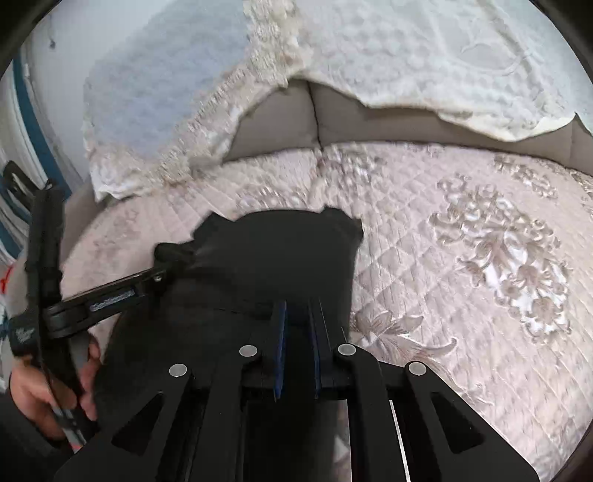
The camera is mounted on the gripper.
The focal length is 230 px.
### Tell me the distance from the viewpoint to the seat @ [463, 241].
192mm

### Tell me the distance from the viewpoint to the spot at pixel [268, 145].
433mm

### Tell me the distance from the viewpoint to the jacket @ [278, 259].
154mm

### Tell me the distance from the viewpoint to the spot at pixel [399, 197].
266mm

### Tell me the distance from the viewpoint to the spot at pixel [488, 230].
190mm

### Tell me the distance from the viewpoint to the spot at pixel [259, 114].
380mm

